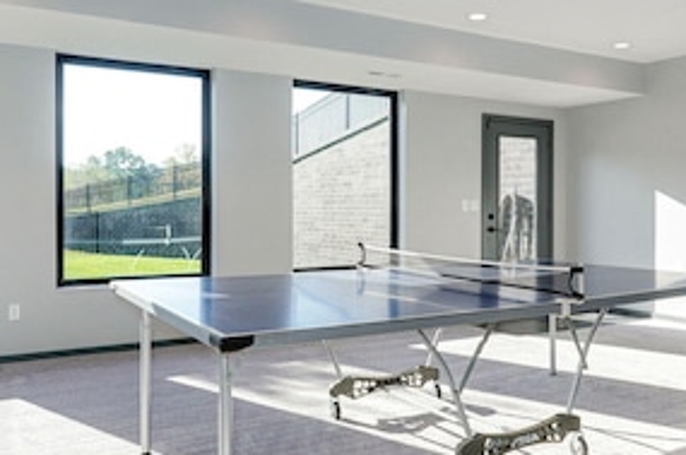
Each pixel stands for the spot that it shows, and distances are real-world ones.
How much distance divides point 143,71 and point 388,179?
2.51 metres

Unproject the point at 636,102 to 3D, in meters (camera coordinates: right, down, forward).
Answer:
(3.04, -1.30, 7.02)

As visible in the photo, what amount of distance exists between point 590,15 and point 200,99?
10.6 feet

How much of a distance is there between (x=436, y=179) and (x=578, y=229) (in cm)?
186

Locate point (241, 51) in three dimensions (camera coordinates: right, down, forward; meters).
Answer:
(-0.72, -1.29, 5.21)

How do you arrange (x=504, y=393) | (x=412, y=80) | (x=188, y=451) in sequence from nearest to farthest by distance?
(x=188, y=451)
(x=504, y=393)
(x=412, y=80)

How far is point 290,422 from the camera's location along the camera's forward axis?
370 centimetres

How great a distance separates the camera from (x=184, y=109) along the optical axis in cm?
599

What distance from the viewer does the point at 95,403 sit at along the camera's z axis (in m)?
4.14

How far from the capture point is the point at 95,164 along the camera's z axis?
569 cm

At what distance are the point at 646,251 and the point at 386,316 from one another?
214 inches

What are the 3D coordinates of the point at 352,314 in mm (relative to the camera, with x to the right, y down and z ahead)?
(41, 295, 2421)

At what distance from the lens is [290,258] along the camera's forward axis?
635 cm

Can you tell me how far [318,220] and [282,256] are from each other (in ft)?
2.03

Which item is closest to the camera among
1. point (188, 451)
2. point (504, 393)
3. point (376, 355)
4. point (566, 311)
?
point (566, 311)

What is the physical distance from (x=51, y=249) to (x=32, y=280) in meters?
0.26

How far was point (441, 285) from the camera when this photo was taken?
131 inches

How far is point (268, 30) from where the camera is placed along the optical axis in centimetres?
487

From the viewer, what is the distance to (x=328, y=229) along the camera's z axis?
6.84 meters

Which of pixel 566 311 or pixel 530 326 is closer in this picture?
pixel 566 311

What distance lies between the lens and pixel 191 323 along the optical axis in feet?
7.44

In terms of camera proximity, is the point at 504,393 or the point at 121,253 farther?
the point at 121,253

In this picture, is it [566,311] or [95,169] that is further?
[95,169]
